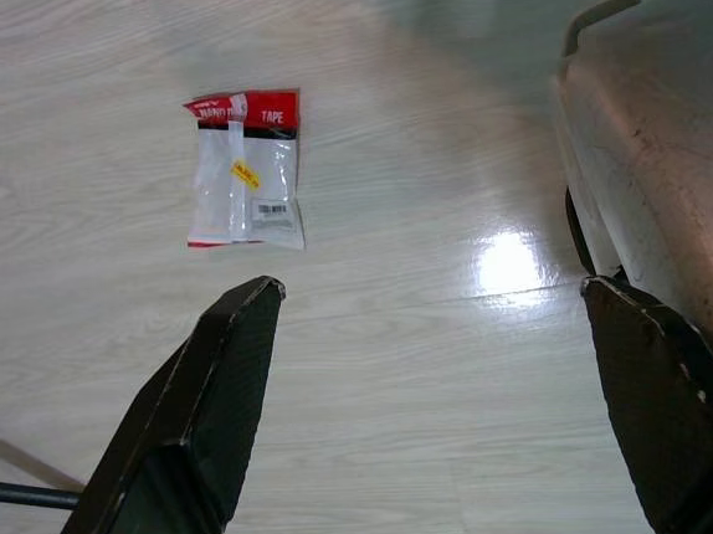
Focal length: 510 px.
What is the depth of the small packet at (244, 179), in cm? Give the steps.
True size: about 15.5 cm
Edges: (242, 92), (246, 241)
Size in the image = sqrt((246 - 242)^2 + (241 - 92)^2) = 149 px
Depth = focal length * true size / size in the image = 510 * 15.5 / 149 = 53.1 cm
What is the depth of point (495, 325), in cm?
53.6
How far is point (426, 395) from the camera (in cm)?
56.8
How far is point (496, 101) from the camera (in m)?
0.478
